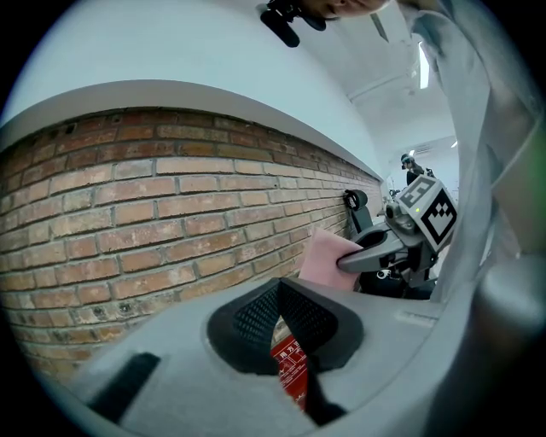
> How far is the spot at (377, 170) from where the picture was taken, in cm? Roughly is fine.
About 178 centimeters
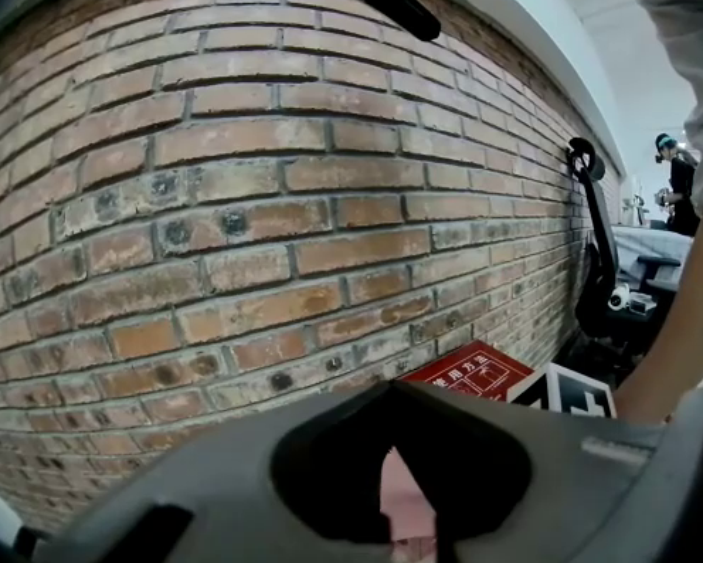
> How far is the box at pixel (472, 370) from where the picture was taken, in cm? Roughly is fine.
About 35 centimeters
